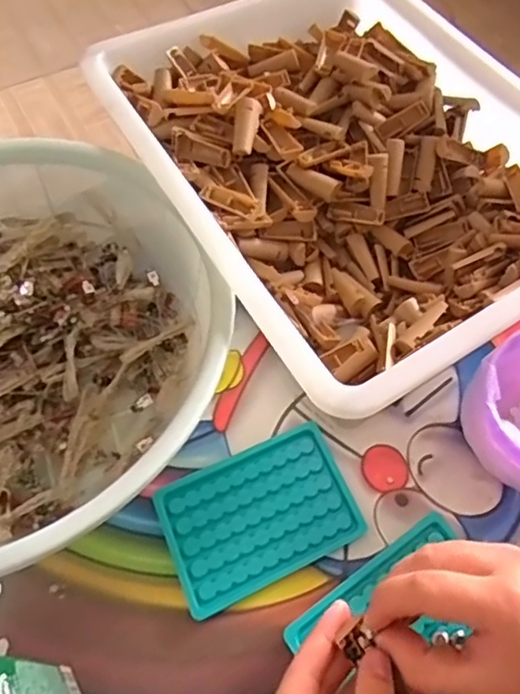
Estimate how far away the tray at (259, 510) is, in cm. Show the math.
Opposite edges: (172, 560), (345, 479)
True size ≈ 13.9 cm
Size in the image = √((345 - 172)² + (560 - 479)²) = 191 px
Focal length ≈ 610 px
Depth = focal length × true size / size in the image = 610 × 13.9 / 191 = 44.4 cm
